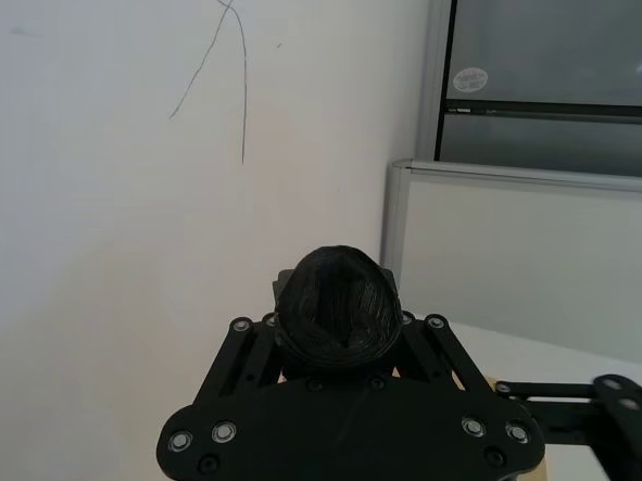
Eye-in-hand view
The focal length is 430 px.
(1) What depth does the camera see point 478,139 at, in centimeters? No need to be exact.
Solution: Roughly 82 cm.
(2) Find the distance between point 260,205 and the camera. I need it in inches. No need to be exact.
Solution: Roughly 14 in.
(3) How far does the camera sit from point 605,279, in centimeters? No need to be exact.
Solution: Estimated at 64 cm.
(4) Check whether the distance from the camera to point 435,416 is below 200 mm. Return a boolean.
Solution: true
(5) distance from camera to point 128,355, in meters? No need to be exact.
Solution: The camera is 0.25 m from point 128,355.
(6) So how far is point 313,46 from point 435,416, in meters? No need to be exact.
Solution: They're about 0.38 m apart.
